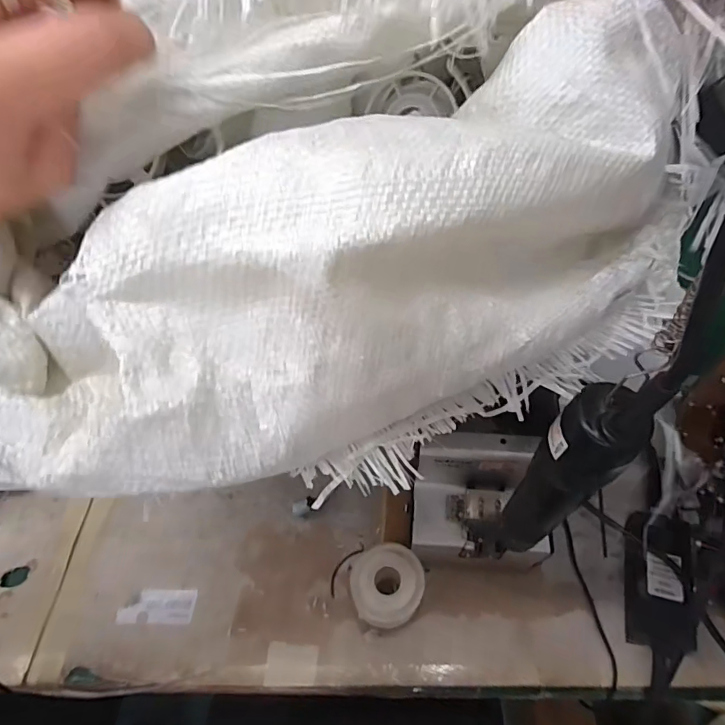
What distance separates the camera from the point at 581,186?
0.182 meters

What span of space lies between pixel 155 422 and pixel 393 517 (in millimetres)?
361

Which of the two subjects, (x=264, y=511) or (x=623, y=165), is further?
(x=264, y=511)

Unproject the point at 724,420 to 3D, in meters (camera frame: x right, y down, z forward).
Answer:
(0.392, 0.063, 0.503)

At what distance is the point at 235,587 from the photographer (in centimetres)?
47.6

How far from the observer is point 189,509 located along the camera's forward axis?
0.516m

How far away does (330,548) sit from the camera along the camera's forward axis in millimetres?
496

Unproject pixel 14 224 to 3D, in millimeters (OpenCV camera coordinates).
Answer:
(-147, -58, 221)

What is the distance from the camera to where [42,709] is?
59.3 cm

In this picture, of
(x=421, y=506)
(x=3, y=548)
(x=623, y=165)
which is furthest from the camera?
(x=3, y=548)

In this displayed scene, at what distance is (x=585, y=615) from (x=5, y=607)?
0.542 m

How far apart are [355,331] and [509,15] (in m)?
0.163

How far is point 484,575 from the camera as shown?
46.8 cm

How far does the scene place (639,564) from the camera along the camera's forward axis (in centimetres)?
45.5

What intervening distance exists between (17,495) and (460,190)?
56.8 cm

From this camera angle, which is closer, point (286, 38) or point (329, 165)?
point (329, 165)

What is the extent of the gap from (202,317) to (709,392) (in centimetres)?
55.2

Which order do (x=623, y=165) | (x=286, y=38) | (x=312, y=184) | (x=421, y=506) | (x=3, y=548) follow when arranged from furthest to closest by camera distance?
(x=3, y=548), (x=421, y=506), (x=286, y=38), (x=623, y=165), (x=312, y=184)

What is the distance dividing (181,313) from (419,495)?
316 mm

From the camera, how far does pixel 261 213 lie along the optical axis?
15.6 cm

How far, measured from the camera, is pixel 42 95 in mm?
161

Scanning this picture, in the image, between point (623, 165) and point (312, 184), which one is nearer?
point (312, 184)

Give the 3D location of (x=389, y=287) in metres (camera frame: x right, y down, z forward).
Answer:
(0.010, -0.025, 0.168)
